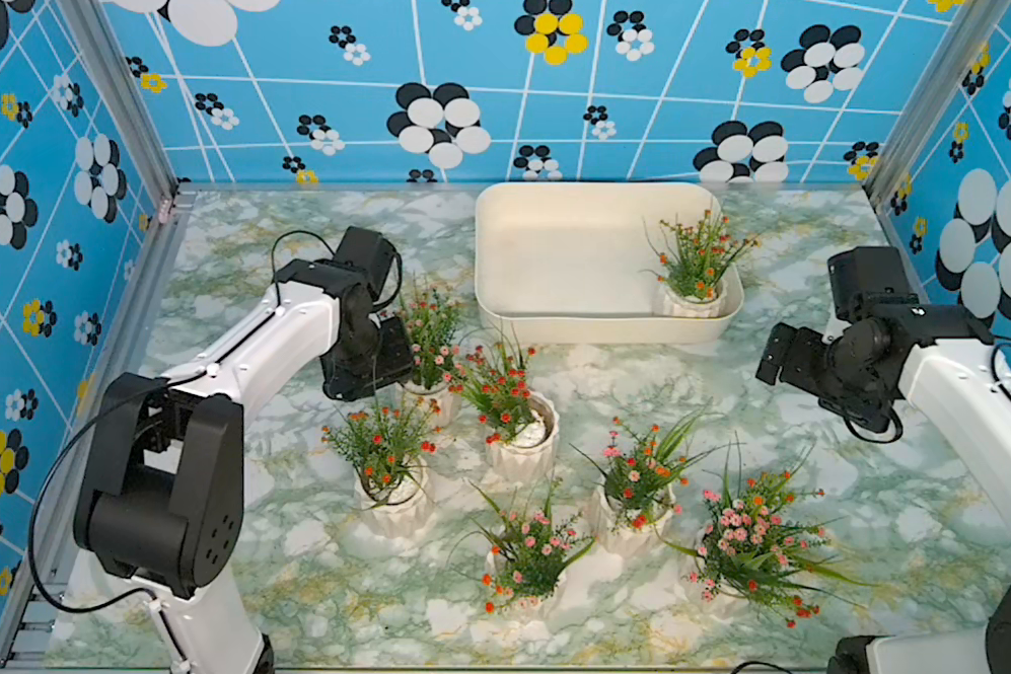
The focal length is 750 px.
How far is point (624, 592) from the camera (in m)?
0.837
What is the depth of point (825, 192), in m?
1.230
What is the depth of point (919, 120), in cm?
112.8
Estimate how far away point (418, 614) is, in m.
0.824
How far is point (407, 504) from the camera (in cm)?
82.5
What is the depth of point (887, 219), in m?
1.244
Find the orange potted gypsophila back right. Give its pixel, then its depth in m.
(695, 256), 0.997 m
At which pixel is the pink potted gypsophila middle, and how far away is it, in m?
(636, 502), 0.783 m
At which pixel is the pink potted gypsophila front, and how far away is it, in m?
(530, 548), 0.736 m
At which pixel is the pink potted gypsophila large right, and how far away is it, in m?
(756, 544), 0.714 m
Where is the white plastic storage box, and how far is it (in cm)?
(575, 265), 116.7 cm
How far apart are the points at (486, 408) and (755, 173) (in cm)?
68.4
